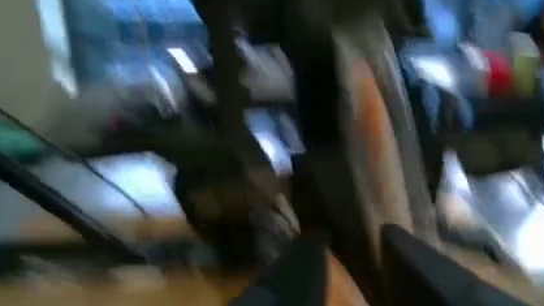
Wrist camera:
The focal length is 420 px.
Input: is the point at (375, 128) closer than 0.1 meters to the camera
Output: Nope.
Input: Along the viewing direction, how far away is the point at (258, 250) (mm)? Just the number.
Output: 593
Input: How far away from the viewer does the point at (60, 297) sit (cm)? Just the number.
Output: 54.4
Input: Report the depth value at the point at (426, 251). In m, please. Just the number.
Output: 0.081
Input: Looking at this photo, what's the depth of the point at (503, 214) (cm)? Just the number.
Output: 262.4
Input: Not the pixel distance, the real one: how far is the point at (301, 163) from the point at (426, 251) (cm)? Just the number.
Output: 10.4
